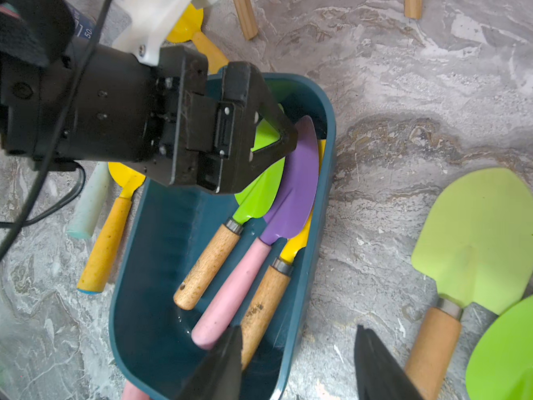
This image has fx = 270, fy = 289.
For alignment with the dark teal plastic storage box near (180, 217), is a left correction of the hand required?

Yep.

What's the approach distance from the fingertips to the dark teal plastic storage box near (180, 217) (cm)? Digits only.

17.1

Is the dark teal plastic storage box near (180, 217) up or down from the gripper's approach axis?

down

